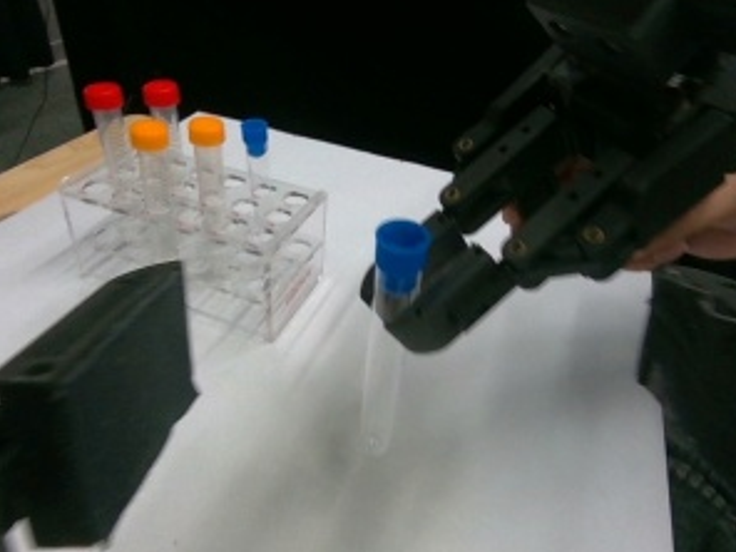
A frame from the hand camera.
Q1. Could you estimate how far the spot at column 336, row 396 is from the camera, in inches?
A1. 12.6in

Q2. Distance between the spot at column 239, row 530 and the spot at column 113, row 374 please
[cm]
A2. 20.8cm

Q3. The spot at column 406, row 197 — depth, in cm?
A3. 51.3cm

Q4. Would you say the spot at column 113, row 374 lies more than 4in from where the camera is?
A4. No

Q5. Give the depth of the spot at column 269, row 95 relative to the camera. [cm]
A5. 112.4cm

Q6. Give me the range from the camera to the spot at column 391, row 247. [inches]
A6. 6.5in

